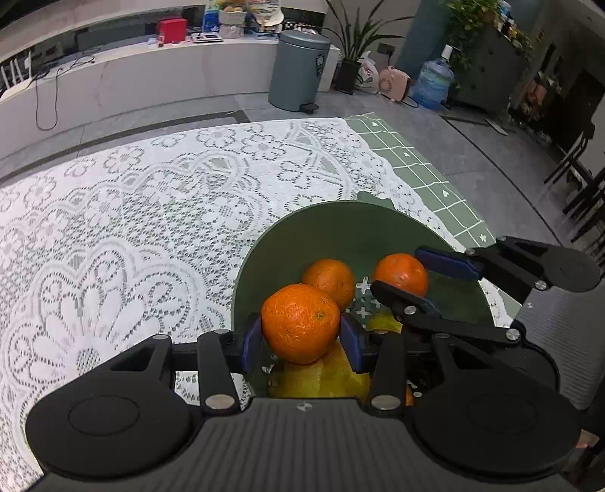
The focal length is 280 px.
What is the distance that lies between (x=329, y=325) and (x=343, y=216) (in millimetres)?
108

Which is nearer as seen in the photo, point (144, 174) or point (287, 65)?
point (144, 174)

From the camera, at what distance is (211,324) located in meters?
0.219

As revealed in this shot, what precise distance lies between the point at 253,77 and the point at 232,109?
0.809ft

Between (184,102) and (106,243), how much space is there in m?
1.280

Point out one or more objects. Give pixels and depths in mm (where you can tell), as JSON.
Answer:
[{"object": "loose orange", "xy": [329, 278], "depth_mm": 223}, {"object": "green checked mat", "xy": [427, 182], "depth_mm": 422}, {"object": "lace tablecloth", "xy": [132, 227]}, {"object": "yellow-green fruit", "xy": [321, 377], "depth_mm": 157}, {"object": "green bowl", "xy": [340, 216], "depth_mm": 223}]

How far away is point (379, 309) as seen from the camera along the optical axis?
25.9cm

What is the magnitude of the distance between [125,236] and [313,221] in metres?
0.194

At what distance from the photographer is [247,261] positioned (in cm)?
16.8

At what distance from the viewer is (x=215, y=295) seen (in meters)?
0.236

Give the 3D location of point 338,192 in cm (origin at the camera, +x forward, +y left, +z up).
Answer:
(35.1, -4.4, 7.7)

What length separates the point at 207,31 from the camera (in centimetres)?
109.3

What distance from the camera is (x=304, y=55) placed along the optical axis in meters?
1.056

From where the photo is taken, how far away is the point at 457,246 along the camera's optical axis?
34.5 cm

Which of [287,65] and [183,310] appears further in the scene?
[287,65]

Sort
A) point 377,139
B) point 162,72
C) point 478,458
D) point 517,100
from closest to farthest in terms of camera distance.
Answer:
point 478,458, point 377,139, point 162,72, point 517,100

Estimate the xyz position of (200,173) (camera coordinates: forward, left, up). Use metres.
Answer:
(0.320, 0.127, 0.097)

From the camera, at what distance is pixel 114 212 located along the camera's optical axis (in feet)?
0.854
